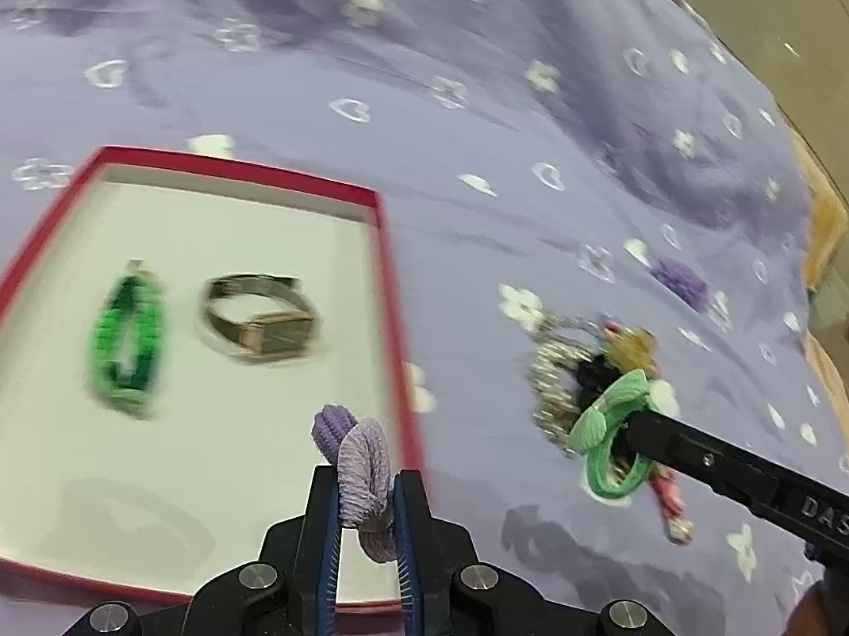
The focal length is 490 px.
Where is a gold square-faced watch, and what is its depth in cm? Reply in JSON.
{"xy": [270, 336], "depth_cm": 24.4}
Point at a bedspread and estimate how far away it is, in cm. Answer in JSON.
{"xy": [337, 7], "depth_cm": 42.6}
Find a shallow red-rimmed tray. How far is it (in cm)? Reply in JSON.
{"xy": [28, 476], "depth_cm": 17.0}
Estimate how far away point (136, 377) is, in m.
0.212
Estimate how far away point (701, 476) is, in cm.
15.9
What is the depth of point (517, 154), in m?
0.510
